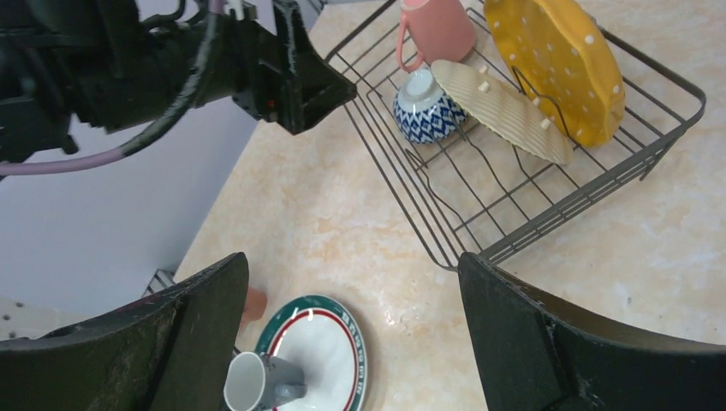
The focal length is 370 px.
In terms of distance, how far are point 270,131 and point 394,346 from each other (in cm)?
52.0

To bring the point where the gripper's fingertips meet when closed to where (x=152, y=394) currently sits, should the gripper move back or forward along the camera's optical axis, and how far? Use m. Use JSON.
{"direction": "back", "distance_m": 0.071}

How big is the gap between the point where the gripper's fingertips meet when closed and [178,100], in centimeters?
17.6

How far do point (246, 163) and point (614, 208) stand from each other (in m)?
0.657

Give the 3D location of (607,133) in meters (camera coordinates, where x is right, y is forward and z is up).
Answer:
(0.219, 0.329, 0.067)

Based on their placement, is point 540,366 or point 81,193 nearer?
point 540,366

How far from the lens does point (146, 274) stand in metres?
0.801

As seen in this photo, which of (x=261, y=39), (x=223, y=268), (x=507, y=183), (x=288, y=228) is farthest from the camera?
(x=288, y=228)

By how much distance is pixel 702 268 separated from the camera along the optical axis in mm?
329

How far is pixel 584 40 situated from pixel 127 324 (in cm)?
33.3

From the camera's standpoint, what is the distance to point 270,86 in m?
0.299

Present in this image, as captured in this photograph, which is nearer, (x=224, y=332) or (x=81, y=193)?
(x=224, y=332)

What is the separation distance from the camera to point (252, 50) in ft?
0.886

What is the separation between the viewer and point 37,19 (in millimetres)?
203

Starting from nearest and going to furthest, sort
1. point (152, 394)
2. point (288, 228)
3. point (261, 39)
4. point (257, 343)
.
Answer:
point (152, 394), point (261, 39), point (257, 343), point (288, 228)

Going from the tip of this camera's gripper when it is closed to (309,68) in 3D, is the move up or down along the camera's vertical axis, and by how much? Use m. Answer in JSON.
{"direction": "up", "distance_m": 0.131}

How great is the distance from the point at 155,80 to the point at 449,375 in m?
0.395

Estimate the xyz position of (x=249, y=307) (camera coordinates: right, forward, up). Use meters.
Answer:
(-0.175, 0.569, -0.154)

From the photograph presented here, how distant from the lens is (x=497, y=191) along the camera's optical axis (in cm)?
45.9

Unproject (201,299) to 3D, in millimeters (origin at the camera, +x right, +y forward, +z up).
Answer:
(-45, 102, -25)

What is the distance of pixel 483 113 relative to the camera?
33.3 centimetres

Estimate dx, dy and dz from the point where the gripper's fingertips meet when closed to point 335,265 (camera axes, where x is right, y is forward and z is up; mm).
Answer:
(-38, 406, -66)

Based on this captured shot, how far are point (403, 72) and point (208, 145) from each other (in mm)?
462

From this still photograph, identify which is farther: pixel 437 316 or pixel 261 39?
pixel 437 316

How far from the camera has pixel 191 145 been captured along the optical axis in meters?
0.790

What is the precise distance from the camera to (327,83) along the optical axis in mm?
317

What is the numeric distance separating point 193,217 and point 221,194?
10.6 centimetres
